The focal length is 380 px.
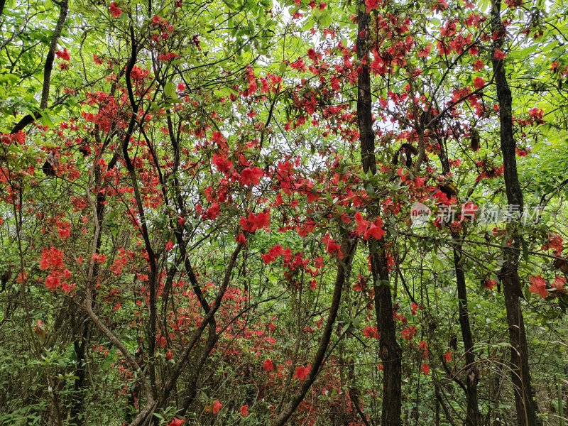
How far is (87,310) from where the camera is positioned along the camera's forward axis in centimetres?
251

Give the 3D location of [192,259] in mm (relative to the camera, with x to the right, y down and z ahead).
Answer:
(-1263, 639, 5234)

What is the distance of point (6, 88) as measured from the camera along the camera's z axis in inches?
122

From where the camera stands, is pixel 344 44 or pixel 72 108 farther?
pixel 72 108

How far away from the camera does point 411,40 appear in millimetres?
2914

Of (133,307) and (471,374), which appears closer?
(471,374)

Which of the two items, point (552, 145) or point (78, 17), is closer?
point (78, 17)

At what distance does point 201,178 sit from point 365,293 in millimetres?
2377

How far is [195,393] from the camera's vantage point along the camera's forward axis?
299 cm

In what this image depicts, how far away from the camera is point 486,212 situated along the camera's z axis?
249cm

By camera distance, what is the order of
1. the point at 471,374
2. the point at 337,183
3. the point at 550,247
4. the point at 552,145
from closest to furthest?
1. the point at 550,247
2. the point at 337,183
3. the point at 471,374
4. the point at 552,145

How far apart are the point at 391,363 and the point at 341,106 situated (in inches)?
92.4

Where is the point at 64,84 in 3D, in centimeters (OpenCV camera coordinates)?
(-252, -148, 438)

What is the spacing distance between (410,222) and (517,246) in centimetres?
80

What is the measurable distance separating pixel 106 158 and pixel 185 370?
2873 millimetres

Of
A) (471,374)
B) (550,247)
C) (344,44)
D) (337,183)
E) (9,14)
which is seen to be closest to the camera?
(550,247)

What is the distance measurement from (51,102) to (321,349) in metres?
4.94

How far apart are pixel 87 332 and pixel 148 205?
194 cm

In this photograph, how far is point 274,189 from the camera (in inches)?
90.0

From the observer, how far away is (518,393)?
2.62m

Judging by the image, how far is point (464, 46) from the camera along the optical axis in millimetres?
3062

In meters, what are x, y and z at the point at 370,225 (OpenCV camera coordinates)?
(0.39, 0.06, 1.71)

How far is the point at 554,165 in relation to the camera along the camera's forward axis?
5.26 metres
